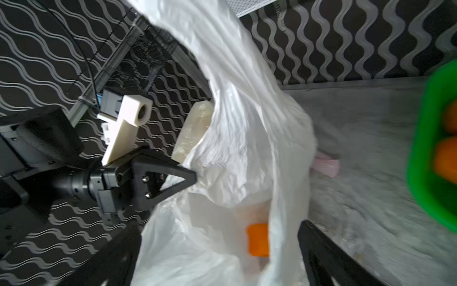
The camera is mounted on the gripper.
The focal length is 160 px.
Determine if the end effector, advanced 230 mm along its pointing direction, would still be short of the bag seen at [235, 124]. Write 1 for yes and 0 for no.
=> 0
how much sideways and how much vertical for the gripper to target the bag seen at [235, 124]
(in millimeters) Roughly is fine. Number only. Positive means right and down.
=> (15, -18)
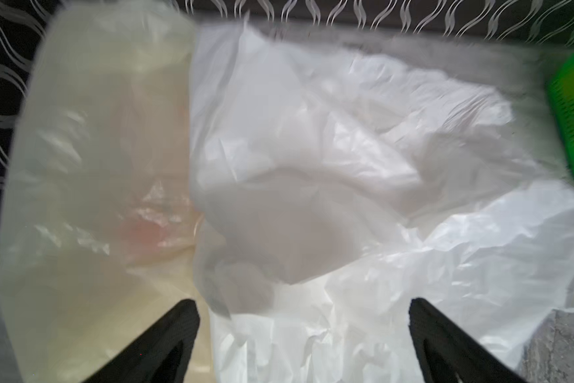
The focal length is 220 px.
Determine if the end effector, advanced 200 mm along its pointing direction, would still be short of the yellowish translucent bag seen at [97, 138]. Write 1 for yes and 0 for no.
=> 0
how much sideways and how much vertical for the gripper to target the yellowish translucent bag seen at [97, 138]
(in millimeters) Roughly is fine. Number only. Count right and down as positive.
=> (-176, -38)
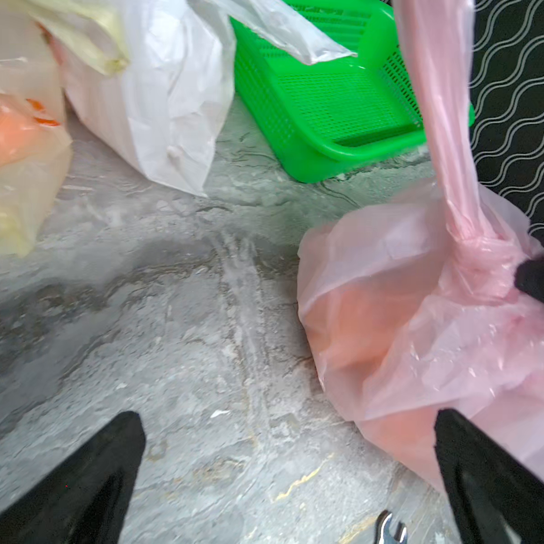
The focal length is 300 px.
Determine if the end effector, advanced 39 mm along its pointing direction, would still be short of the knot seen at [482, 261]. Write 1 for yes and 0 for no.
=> 1
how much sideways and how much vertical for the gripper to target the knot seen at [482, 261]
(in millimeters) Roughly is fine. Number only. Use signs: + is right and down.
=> (109, -7)
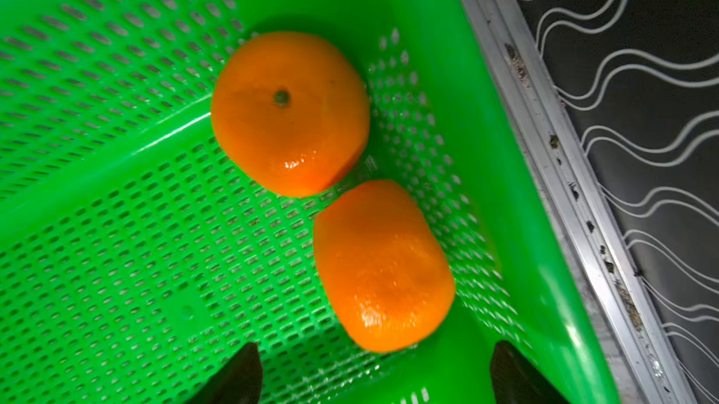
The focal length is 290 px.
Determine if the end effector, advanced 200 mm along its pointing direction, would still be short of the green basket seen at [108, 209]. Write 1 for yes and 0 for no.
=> 0
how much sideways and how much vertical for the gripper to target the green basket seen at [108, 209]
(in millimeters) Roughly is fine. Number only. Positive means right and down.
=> (-166, 0)
